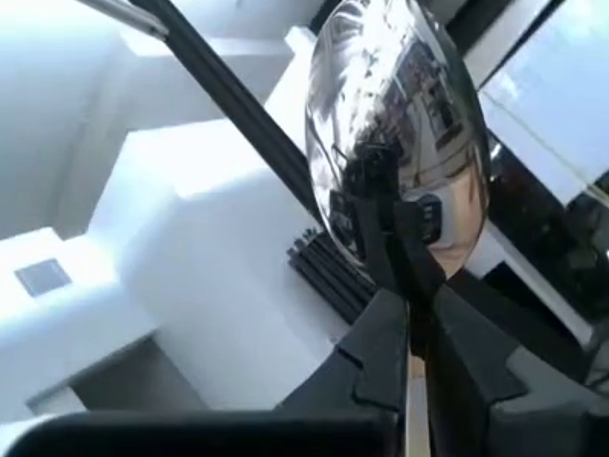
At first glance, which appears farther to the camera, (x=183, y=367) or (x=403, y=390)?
(x=183, y=367)

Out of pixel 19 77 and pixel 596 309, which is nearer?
pixel 19 77

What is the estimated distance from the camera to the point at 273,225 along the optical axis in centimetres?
334.5

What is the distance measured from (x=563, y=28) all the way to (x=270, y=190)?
2083 mm

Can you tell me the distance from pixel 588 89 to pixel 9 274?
3.619 m

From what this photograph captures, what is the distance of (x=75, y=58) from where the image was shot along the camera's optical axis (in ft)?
8.702

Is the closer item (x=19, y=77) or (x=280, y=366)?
(x=19, y=77)

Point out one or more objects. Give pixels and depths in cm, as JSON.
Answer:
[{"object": "spoon", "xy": [391, 144], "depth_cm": 9.7}]

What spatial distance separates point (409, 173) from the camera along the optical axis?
0.097 metres

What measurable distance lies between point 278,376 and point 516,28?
2.632 metres

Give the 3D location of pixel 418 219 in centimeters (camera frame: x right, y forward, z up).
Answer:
(2.3, 9.8, 0.2)

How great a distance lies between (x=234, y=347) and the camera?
10.585 ft

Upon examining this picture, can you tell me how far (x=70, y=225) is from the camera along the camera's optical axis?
3.652 m

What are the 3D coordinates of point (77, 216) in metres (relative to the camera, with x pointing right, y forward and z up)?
(-1.556, 3.620, 0.087)

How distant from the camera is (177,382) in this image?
11.692ft

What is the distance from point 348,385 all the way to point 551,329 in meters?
3.577

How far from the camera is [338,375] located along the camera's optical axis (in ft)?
0.217

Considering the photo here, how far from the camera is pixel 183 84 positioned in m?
3.253
